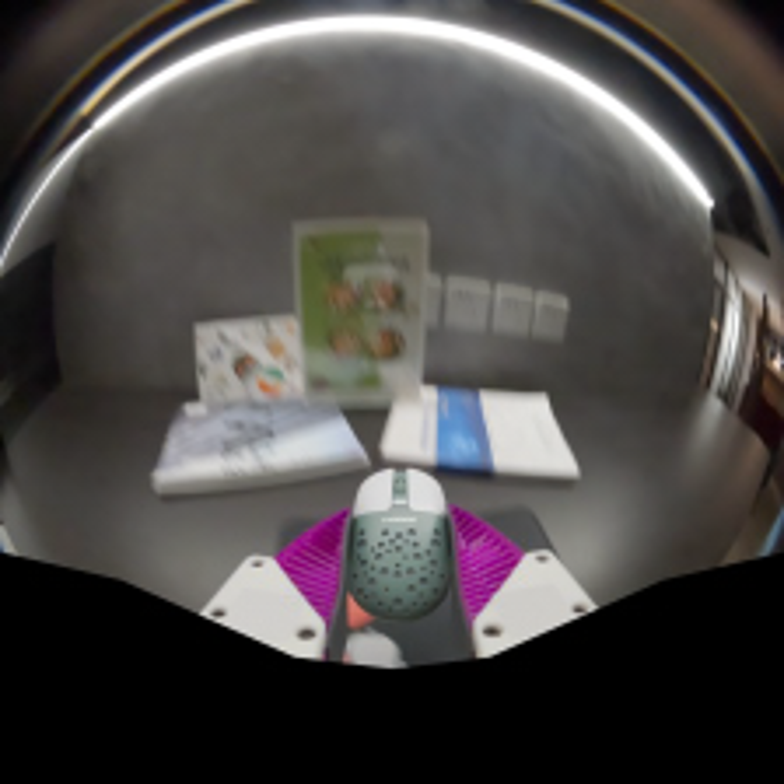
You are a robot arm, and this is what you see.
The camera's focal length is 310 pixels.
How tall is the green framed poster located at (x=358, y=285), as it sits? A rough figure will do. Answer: ~0.32 m
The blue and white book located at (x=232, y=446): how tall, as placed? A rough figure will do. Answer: ~0.02 m
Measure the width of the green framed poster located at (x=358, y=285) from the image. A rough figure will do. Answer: ~0.20 m
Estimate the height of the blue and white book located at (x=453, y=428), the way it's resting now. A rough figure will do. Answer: ~0.04 m
